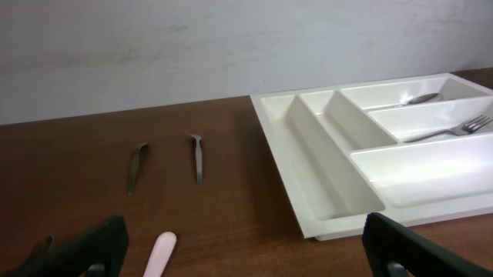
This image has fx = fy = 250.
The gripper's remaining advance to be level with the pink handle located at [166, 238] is 13.0 cm.
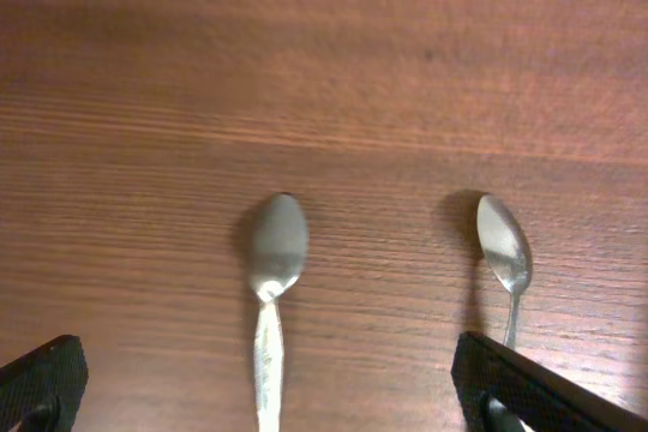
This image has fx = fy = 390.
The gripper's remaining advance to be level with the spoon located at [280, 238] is 8.2 cm.
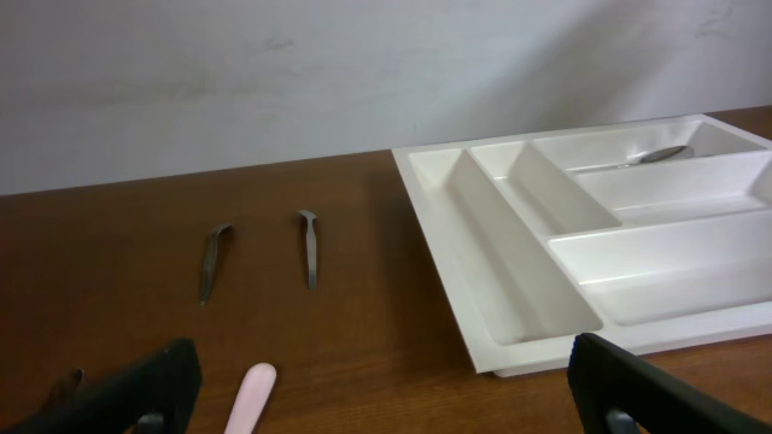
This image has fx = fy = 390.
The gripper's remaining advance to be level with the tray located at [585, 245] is 21.5 cm.
